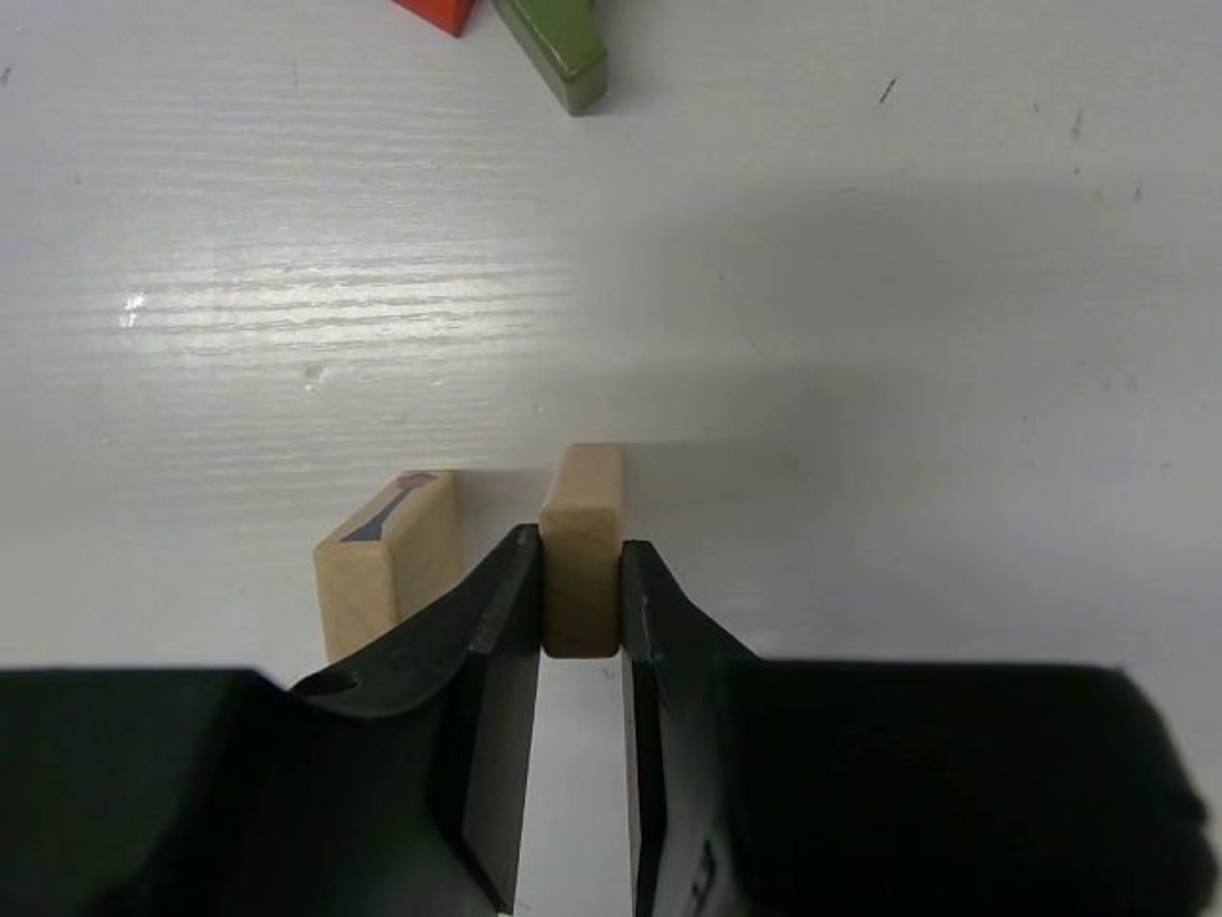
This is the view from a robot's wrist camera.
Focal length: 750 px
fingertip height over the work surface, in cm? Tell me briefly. The tips are 4.5 cm up.
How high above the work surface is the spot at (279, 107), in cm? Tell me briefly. It's 0.0 cm up.
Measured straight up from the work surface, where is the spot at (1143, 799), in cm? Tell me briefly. Its height is 15.9 cm.
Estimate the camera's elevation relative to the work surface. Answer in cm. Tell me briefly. It's 18.8 cm up.
